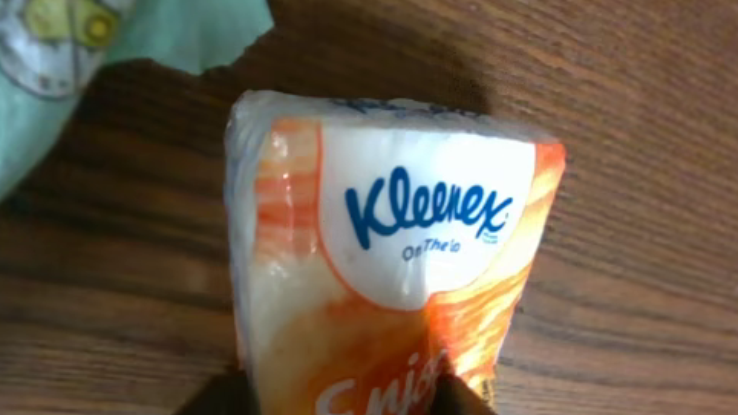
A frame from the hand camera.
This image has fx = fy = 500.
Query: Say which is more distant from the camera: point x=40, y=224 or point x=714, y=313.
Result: Point x=714, y=313.
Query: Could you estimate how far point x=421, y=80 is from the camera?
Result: 9.6cm.
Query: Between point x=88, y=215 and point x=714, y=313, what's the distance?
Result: 16.3cm.
